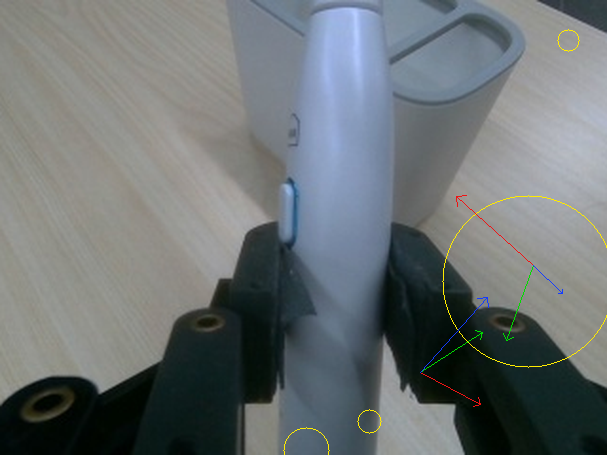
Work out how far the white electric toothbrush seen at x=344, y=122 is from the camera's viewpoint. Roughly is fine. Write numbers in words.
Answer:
eight centimetres
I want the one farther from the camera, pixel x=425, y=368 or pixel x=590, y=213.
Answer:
pixel x=590, y=213
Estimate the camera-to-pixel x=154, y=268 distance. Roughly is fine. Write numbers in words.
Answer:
twenty-four centimetres
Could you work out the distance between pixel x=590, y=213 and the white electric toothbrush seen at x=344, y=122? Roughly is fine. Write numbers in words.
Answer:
twenty-six centimetres
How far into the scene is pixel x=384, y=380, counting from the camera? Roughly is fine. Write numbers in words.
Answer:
twenty-one centimetres
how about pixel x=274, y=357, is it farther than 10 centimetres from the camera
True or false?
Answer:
false
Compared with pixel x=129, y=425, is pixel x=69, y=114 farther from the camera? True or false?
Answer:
true
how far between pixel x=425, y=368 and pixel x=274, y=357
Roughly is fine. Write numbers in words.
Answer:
three centimetres
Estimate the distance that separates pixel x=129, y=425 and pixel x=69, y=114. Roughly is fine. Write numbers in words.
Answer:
thirty-one centimetres
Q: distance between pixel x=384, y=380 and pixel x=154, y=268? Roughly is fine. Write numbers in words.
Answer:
fourteen centimetres
